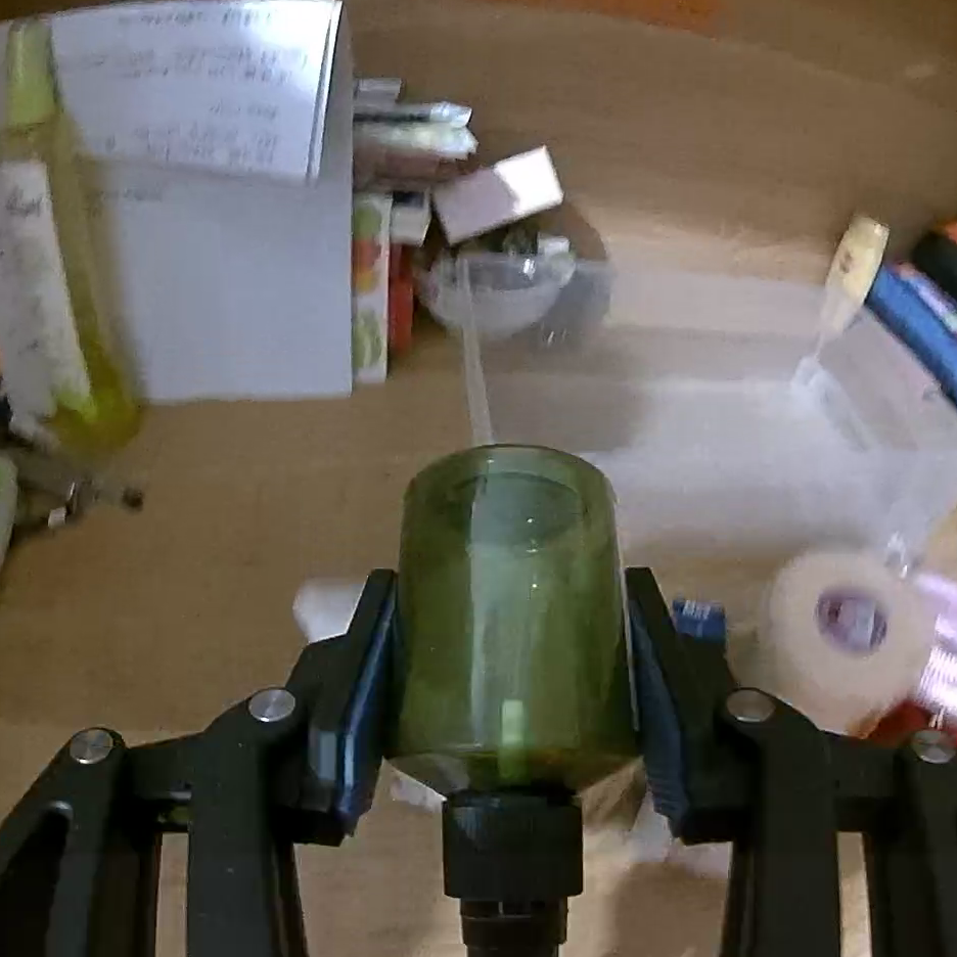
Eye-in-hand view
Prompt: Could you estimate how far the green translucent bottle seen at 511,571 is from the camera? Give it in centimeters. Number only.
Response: 9.2

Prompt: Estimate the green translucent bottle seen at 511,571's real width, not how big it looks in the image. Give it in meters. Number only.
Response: 0.035

